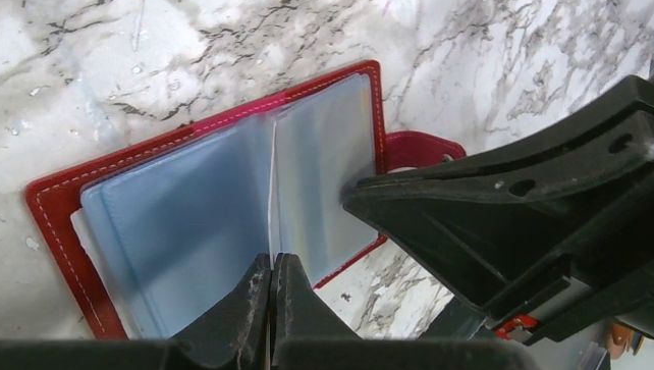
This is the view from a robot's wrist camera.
farther from viewpoint the surface at (344, 3) vs the surface at (216, 118)	surface at (344, 3)
farther from viewpoint the surface at (328, 6) vs the surface at (34, 185)	surface at (328, 6)
farther from viewpoint the surface at (165, 275) vs the surface at (1, 31)	surface at (165, 275)
